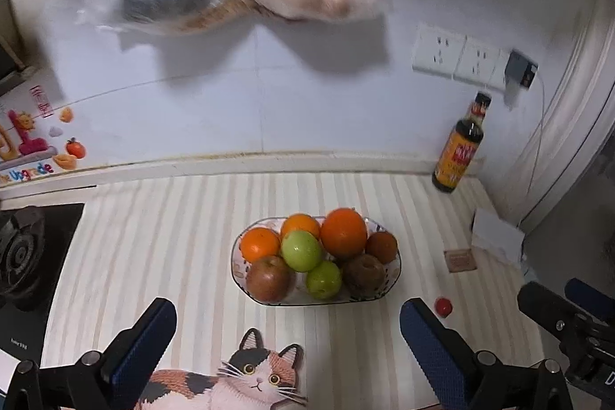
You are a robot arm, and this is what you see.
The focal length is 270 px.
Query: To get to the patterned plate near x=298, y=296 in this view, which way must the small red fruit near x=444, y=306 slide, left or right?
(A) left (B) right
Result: A
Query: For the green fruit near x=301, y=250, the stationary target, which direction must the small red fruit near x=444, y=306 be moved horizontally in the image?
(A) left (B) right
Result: A
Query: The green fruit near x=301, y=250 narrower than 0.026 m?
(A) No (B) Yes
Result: A
